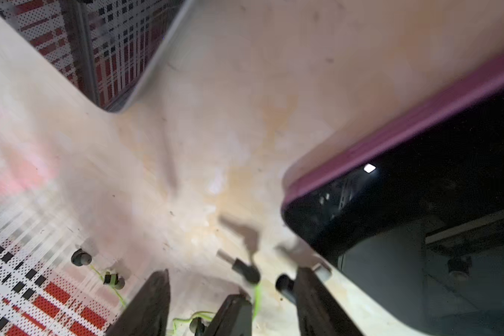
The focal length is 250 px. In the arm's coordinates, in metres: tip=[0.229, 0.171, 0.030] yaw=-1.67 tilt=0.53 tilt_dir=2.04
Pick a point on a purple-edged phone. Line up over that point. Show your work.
Purple-edged phone: pixel (494, 273)
Spot straight below the gripper: (262, 220)
Offset right in the picture: about 0.069 m
Offset up in the picture: about 0.029 m, after correcting for the viewing angle (in raw pixels, the point is below the landing spot)
Picture right, in the arm's axes = (cos(yaw), sin(yaw)) = (cos(-1.67), sin(-1.67)) = (-0.099, -0.995)
Picture up, in the arm's axes = (-sin(yaw), cos(yaw)) = (0.995, -0.099)
Move = offset right * picture right + offset up * picture up = 0.069 * (-0.099, -0.995) + 0.029 * (0.995, -0.099) = (0.022, -0.072) m
Goal = tip + move = (0.229, 0.171) + (0.022, -0.072) = (0.251, 0.099) m
Distance to move = sqrt(0.022^2 + (-0.072)^2) = 0.075 m
Already lined up (within 0.02 m)? 0.075 >= 0.02, so no
